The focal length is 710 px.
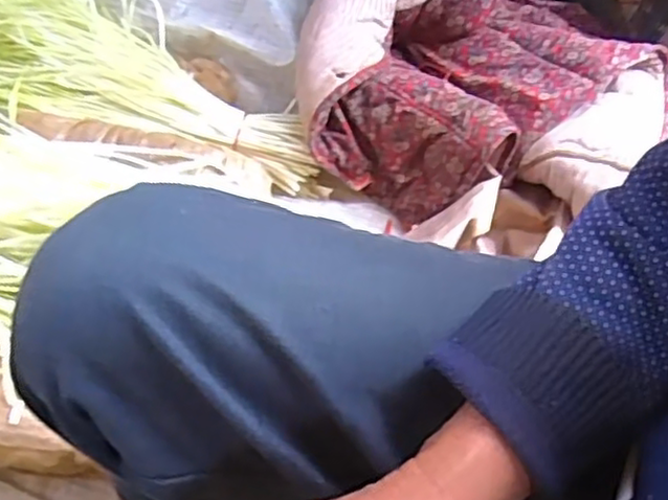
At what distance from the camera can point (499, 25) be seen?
2.980 feet

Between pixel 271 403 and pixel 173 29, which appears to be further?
pixel 173 29

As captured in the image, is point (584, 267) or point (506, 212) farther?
point (506, 212)

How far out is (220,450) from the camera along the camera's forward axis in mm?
370

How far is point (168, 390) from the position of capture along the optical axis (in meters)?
0.35

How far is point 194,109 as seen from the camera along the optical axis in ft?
2.77

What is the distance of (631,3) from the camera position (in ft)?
3.33

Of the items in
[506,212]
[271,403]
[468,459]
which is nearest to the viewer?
[468,459]

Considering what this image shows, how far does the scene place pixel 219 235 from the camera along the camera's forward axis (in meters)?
0.35

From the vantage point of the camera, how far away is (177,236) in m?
0.35

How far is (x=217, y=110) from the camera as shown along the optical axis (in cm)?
85.1

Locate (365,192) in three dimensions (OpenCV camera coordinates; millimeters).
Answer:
(41, -74, 884)

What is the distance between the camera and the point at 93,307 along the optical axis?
1.088 feet

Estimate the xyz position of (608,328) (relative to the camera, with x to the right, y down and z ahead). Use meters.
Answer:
(0.133, 0.037, 0.345)

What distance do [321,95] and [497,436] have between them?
567 millimetres

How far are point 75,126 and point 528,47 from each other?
1.853 feet

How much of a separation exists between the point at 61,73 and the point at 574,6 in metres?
0.73

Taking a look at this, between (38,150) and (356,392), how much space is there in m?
0.49

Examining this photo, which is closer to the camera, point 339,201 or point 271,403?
point 271,403

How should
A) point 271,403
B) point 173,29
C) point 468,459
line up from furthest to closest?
1. point 173,29
2. point 271,403
3. point 468,459

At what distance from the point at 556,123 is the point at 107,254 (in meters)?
0.62

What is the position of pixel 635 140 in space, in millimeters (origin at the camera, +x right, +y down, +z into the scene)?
(341, -124, 777)

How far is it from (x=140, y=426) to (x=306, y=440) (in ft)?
0.26
